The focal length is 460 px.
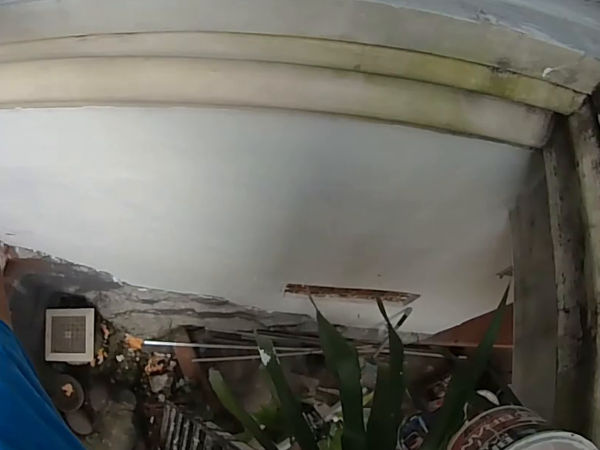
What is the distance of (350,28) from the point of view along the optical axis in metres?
0.50

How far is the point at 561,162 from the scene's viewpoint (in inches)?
25.45

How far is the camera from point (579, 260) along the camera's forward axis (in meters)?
0.58

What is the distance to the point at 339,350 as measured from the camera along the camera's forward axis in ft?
2.13

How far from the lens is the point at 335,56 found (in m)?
0.55

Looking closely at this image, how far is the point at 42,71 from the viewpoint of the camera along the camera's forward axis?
60.7 centimetres

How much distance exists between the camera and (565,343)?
588 millimetres

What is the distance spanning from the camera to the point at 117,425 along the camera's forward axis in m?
2.54

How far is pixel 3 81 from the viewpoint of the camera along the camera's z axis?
0.62 meters
